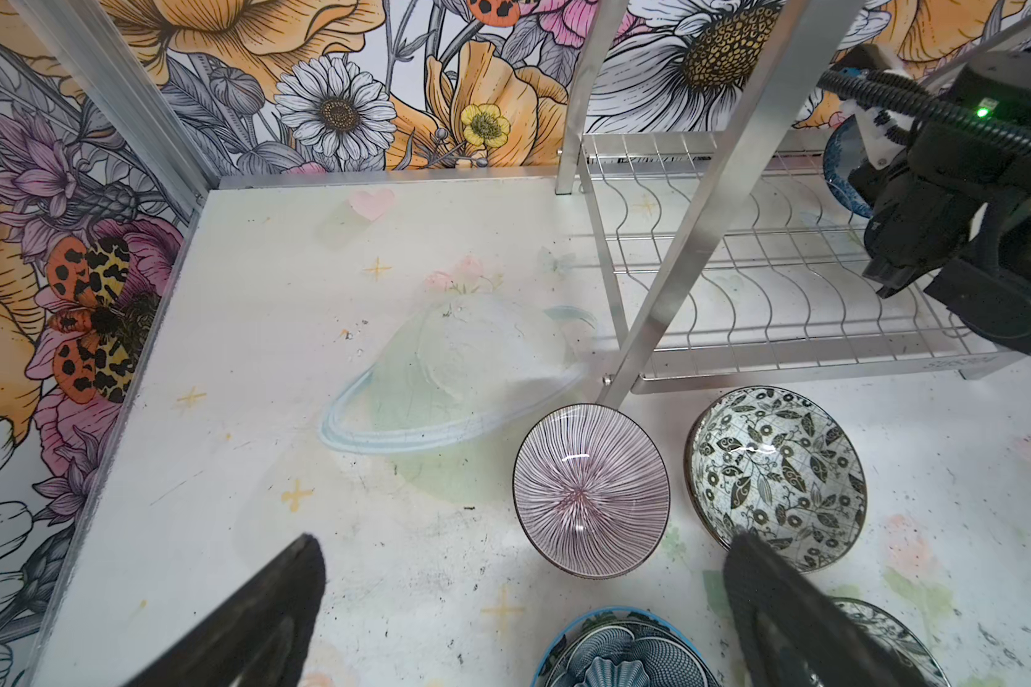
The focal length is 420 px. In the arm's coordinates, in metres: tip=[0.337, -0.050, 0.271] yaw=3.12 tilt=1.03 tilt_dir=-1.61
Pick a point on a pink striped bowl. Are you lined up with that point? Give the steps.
Pink striped bowl: pixel (589, 470)
Going straight down, the gripper lands at: (510, 595)
Gap right in the picture ≈ 0.064 m
Gap up in the picture ≈ 0.083 m
Picture right, in the arm's axes = (cos(yaw), sin(yaw)) = (cos(3.12), sin(3.12)) = (-1.000, 0.022)
Picture up, in the arm's axes = (-sin(yaw), cos(yaw)) = (-0.022, -1.000)
Move = gap right × picture right + gap up × picture up = 0.064 × (-1.000, 0.022) + 0.083 × (-0.022, -1.000) = (-0.066, -0.082) m
New position = tip + move = (0.337, -0.050) + (-0.066, -0.082) = (0.271, -0.132) m
Distance to move = √((-0.066)² + (-0.082)²) = 0.105 m
Lined up (within 0.02 m)? 0.105 ≥ 0.02, so no
